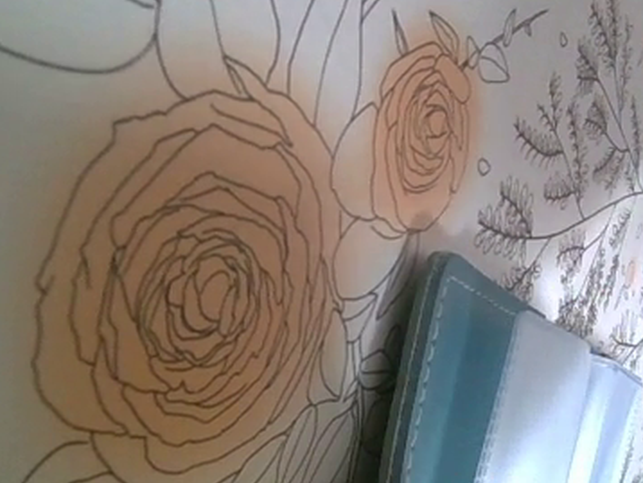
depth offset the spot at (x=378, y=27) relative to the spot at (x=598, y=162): -79 millimetres
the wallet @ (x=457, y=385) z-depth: 103 millimetres
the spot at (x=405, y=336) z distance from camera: 102 millimetres
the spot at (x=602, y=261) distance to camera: 182 millimetres
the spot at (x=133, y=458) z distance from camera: 65 millimetres
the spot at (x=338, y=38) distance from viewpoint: 79 millimetres
